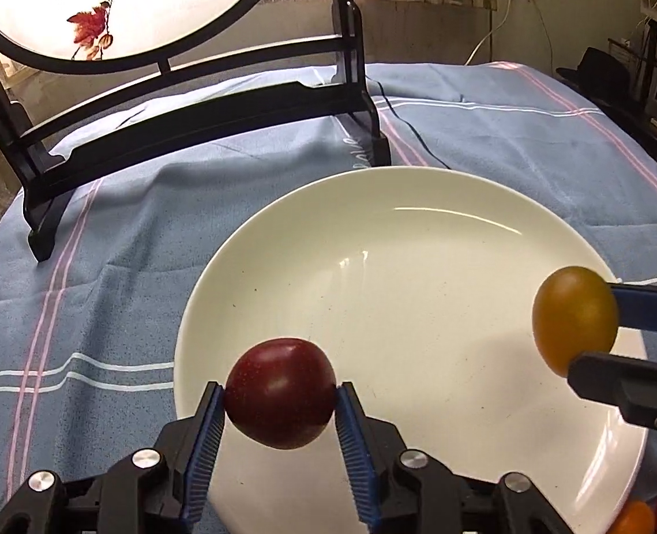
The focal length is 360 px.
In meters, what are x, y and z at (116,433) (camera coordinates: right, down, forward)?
(-0.113, 0.089, 0.151)

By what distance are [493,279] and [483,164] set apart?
0.155 metres

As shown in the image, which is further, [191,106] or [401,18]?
[401,18]

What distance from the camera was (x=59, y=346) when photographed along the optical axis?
18.7 cm

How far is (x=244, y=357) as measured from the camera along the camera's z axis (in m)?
0.113

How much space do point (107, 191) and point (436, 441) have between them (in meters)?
0.363

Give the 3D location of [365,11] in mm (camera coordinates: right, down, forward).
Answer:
(133, -721, 809)

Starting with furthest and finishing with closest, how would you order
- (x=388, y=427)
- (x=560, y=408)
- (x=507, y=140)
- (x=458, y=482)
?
(x=507, y=140) > (x=560, y=408) > (x=388, y=427) > (x=458, y=482)

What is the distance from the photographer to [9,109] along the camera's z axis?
21.3 cm

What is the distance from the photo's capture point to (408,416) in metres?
0.154

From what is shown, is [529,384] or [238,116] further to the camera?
[238,116]

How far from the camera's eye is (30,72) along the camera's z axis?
0.647 metres

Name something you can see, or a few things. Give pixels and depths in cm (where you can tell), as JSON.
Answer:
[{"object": "black cable", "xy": [416, 133]}, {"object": "white plate", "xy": [427, 248], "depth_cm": 22.5}, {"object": "dark red fruit", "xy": [280, 398], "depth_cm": 10.1}]

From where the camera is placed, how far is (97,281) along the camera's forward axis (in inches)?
8.42

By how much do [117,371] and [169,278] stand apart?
3.02 inches

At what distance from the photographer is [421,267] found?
8.48 inches

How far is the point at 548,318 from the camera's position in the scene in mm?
107

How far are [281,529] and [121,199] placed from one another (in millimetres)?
312
